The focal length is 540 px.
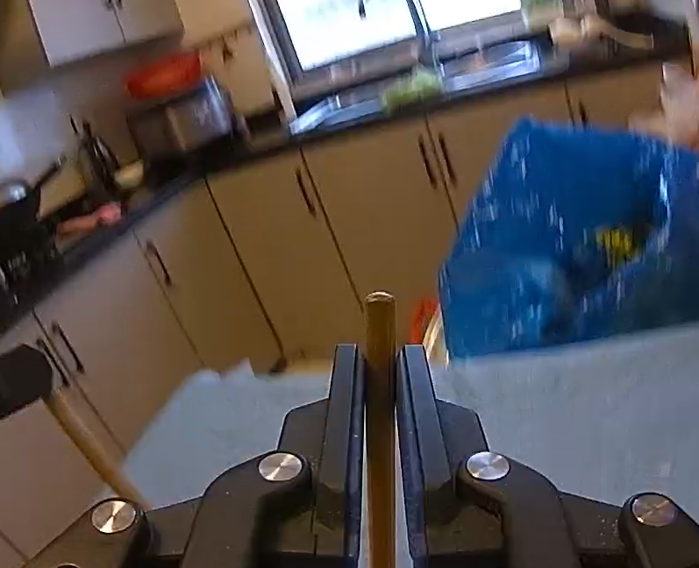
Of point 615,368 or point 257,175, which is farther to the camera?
point 257,175

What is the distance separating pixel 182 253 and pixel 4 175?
69.6cm

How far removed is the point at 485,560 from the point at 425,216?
1418mm

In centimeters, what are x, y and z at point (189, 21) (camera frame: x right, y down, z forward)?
(-65.5, -103.4, 190.7)

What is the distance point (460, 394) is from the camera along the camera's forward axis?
45.3 cm

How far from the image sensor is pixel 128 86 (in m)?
1.796

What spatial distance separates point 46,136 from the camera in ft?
5.399

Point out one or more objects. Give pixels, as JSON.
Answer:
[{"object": "upright wooden chopstick", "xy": [381, 491]}]

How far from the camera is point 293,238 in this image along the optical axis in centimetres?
163.5

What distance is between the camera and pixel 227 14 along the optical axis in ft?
6.092

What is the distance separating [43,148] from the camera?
163.2 cm

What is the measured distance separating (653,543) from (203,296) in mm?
1569

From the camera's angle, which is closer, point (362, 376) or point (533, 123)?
point (362, 376)

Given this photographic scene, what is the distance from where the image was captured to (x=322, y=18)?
1.909 metres

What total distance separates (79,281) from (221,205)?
1.965ft

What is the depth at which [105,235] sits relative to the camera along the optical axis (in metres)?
1.239

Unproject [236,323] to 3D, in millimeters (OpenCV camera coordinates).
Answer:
(-361, 128, 1696)

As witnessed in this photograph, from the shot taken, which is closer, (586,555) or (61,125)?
(586,555)
